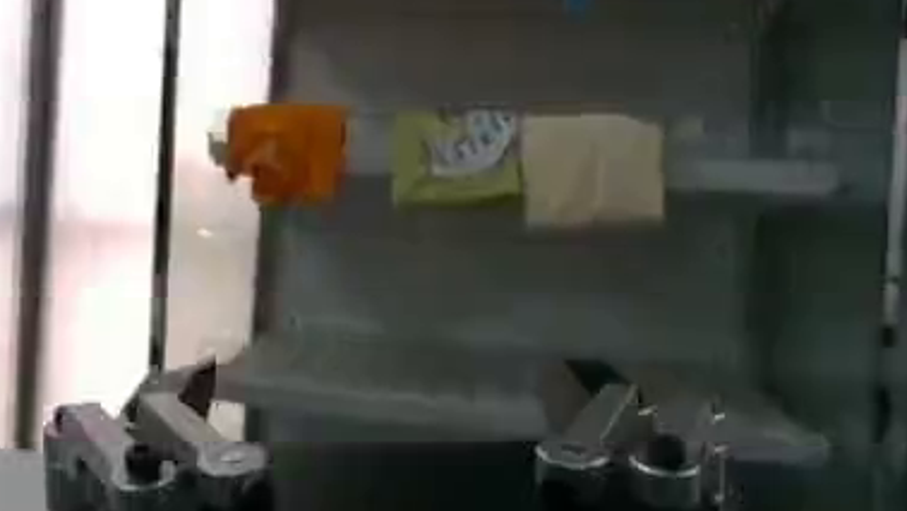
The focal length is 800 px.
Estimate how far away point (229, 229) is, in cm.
140.0
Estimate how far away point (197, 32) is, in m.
1.201
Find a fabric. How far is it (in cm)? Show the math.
Position in the image: (593, 157)
Edges: (524, 171), (663, 171)
Apparent size = 663 - 524 = 139 px
Physical size ≈ 18.9 cm
Distance from the camera = focal length · physical size / apparent size = 800 · 18.9 / 139 = 108.8 cm
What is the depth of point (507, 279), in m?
1.504
